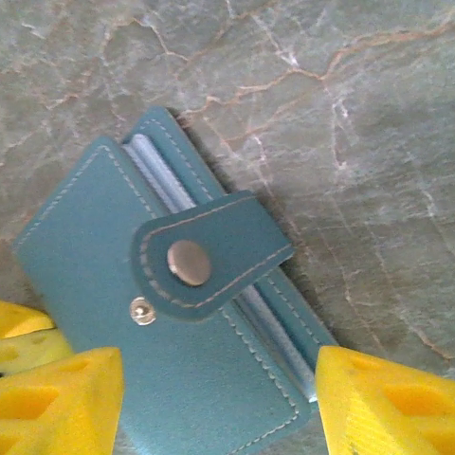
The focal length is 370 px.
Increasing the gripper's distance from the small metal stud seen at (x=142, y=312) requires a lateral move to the right.
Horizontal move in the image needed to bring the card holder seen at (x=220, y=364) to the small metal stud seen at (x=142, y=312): left.
